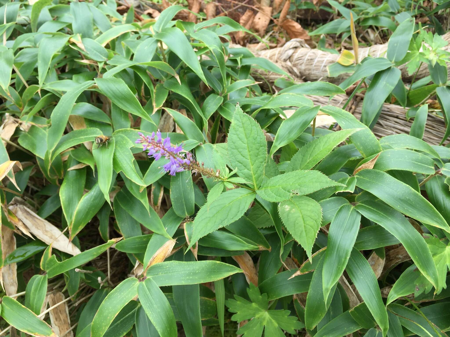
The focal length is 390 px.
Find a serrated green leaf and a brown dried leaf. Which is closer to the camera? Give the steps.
Serrated green leaf: at (247, 147), depth ≈ 45.3 cm
Brown dried leaf: at (43, 229), depth ≈ 60.6 cm
Compare the depths: 45.3 < 60.6
Closer: serrated green leaf
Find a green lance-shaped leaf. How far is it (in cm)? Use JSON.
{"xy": [190, 272], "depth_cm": 50.3}
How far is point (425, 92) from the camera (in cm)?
70.9
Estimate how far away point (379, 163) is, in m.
0.508
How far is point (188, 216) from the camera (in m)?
0.549
